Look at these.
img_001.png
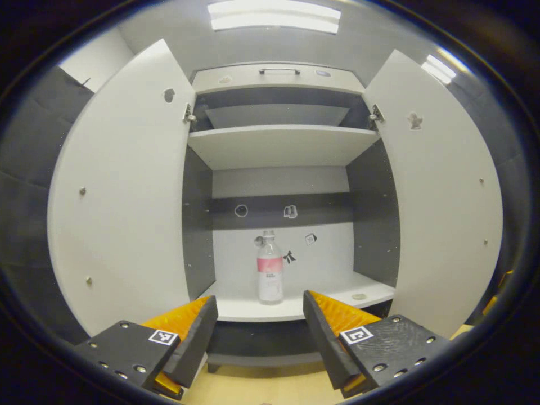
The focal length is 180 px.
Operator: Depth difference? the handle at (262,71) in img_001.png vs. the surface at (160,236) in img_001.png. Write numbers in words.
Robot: thirteen centimetres
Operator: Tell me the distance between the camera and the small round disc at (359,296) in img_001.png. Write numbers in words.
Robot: thirty-two centimetres
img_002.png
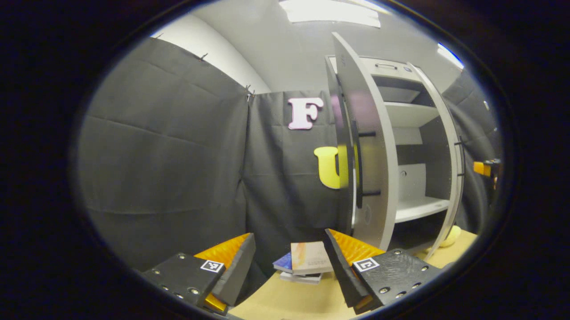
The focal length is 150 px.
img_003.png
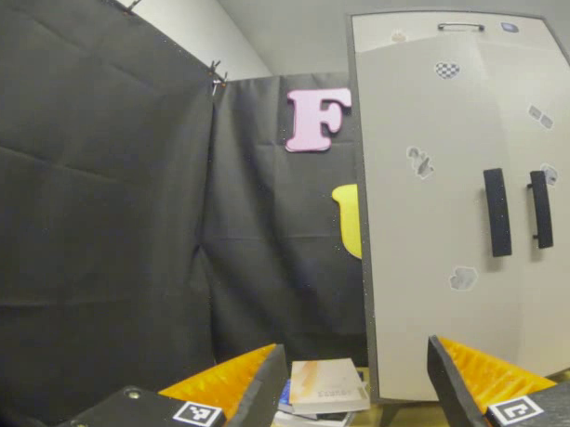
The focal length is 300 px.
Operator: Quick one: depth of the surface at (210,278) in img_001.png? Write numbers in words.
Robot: forty-six centimetres
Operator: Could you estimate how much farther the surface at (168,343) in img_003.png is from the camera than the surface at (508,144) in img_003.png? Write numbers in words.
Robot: forty-two centimetres
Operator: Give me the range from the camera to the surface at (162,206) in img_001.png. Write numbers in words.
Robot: twenty-six centimetres
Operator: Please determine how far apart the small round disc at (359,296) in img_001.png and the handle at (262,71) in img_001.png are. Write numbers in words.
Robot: sixty-nine centimetres
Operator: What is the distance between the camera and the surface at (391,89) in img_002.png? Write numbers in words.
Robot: forty-three centimetres
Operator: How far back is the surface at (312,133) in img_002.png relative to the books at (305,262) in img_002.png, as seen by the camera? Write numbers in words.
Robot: forty-three centimetres
